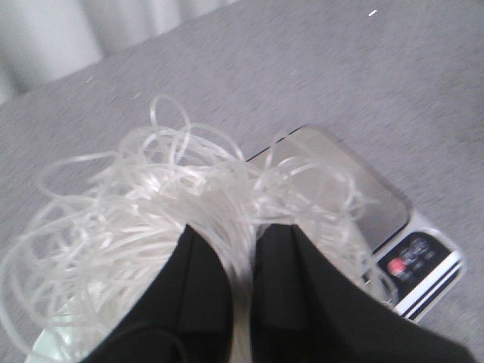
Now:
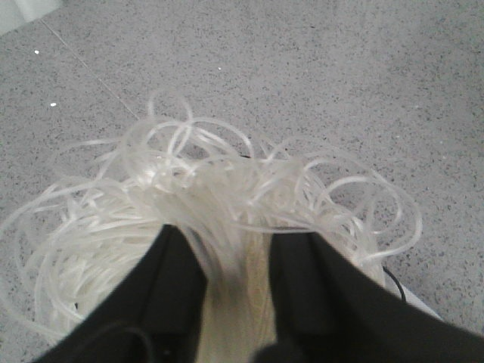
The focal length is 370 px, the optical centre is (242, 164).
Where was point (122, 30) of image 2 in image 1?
[223, 46]
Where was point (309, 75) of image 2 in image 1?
[358, 82]
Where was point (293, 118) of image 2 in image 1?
[345, 110]
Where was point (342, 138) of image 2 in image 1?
[380, 125]
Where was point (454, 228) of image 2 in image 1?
[453, 185]
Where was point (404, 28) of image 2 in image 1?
[431, 53]
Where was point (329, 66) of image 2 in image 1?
[372, 77]
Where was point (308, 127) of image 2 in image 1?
[356, 116]
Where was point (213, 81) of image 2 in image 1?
[289, 83]
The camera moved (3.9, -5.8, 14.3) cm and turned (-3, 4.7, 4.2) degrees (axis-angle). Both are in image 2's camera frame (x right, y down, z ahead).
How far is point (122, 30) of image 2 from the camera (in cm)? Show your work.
Match in image 1: (223, 46)
Lens distortion: small
Corrected for the turn = (223, 46) rotated by (3, -4.7, -4.2) degrees = (182, 26)
Shift in x = 182 − 122 = 60 px
Pixels from centre = 182 − 242 = -60 px
Depth = (focal length × move right − pixels from centre × move ahead) ÷ shift = (370 × 3.9 − (-60) × 14.3) ÷ 60 = (1443 − (-858)) ÷ 60 = 2301 ÷ 60 = 38.4 cm
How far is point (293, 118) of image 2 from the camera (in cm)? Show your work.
Match in image 1: (345, 110)
Lens distortion: small
Corrected for the turn = (345, 110) rotated by (3, -4.7, -4.2) degrees = (309, 85)
Shift in y = 85 − 118 = -33 px
Pixels from centre = 85 − 164 = -79 px
Depth = (focal length × move down − pixels from centre × move ahead) ÷ shift = (370 × (-5.8) − (-79) × 14.3) ÷ (-33) = (-2146 − (-1129.7)) ÷ (-33) = -1016.3 ÷ (-33) = 30.8 cm
